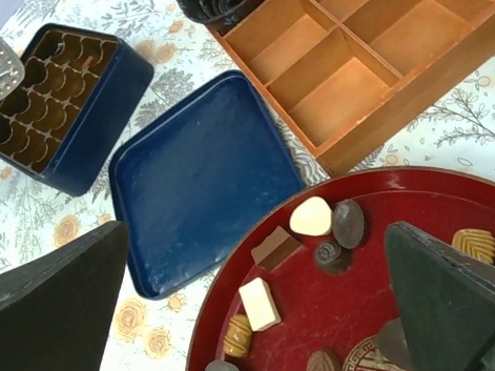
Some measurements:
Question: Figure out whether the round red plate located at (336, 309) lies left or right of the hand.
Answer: Should be right.

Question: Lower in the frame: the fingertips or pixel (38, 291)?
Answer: Pixel (38, 291) is lower in the frame.

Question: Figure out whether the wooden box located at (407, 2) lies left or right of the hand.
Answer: Easy: right.

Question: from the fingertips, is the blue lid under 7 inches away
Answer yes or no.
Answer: no

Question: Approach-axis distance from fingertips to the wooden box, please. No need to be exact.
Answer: 11 inches in the pointing direction.

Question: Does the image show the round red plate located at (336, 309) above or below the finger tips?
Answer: In the image, the round red plate located at (336, 309) is below the finger tips.

